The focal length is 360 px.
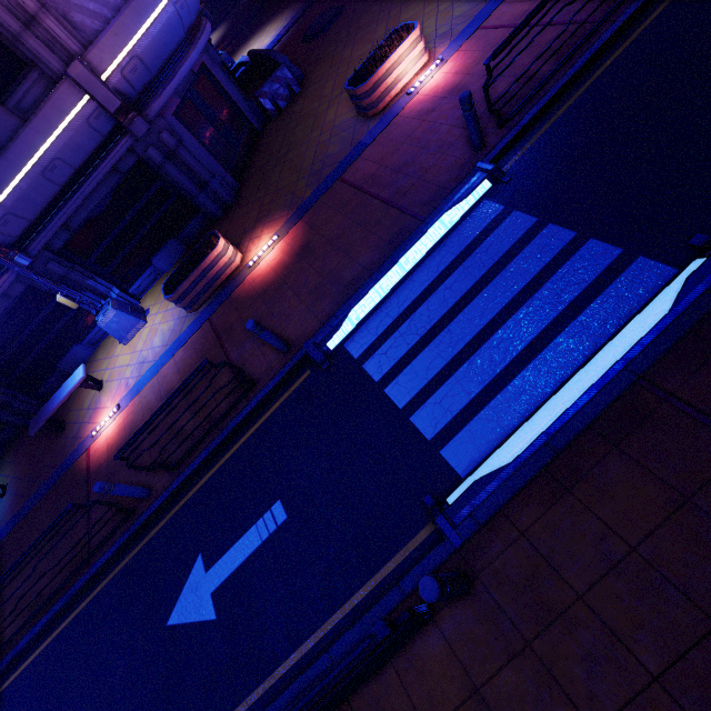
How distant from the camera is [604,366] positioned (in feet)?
14.1

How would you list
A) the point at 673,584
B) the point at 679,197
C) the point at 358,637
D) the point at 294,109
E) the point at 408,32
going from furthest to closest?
1. the point at 294,109
2. the point at 408,32
3. the point at 679,197
4. the point at 358,637
5. the point at 673,584

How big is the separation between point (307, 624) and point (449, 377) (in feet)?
13.2

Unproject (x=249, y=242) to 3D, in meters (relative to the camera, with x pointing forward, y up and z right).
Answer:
(10.17, 3.23, -3.04)

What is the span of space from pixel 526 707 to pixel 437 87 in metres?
11.2

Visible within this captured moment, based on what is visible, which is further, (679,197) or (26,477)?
(26,477)

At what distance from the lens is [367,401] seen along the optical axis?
19.7ft

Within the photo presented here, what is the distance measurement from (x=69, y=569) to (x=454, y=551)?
8.77 m

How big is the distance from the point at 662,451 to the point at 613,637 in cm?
183

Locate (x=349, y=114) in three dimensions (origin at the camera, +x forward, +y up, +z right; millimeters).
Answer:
(10391, 7030, -179)

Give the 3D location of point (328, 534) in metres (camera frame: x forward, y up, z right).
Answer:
(5.34, -2.70, -0.41)

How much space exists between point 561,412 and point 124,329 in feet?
39.6

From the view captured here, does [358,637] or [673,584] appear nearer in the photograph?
[673,584]

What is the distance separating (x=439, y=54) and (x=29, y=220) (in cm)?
1148

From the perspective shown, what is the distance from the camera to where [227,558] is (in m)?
6.11

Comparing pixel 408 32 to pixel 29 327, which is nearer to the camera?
pixel 408 32

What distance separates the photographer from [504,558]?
3.95 metres

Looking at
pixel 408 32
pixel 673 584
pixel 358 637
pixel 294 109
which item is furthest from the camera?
pixel 294 109

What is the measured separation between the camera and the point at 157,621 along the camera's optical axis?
248 inches

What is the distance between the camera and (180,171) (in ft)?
35.6

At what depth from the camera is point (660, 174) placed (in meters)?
5.10

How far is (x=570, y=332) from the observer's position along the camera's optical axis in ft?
15.8

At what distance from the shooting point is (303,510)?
5738 mm
